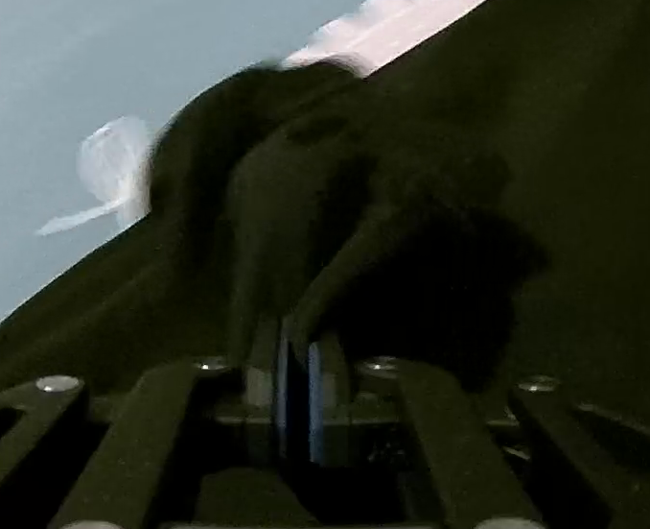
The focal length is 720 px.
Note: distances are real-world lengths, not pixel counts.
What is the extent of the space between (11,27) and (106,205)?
0.28m

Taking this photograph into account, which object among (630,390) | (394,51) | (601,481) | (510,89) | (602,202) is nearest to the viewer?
(601,481)

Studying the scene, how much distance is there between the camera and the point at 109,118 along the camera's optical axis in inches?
13.62

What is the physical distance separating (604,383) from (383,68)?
0.16 metres

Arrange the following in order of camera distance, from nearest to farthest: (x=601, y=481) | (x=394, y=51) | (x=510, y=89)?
1. (x=601, y=481)
2. (x=510, y=89)
3. (x=394, y=51)

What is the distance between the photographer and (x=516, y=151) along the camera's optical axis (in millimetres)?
227

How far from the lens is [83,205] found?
309mm

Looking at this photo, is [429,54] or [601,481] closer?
[601,481]

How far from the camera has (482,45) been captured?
261mm

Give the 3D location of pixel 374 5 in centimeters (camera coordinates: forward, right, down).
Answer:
(32.4, 2.4, -12.3)

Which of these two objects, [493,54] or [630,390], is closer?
[630,390]

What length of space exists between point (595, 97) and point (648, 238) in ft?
0.20

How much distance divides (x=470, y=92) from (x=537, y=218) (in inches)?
2.52

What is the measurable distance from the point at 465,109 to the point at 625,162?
63 mm

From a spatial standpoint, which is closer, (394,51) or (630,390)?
(630,390)

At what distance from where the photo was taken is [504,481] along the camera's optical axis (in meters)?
0.08

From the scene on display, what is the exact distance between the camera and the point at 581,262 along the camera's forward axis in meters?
0.19

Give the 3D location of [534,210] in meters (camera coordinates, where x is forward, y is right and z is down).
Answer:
(0.210, 0.064, -0.015)

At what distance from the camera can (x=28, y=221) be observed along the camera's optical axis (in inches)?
12.58

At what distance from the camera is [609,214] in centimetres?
20.0

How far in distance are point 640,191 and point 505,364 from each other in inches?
2.71

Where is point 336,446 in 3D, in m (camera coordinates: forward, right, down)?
(0.106, 0.002, 0.028)

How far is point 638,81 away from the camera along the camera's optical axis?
0.22 meters
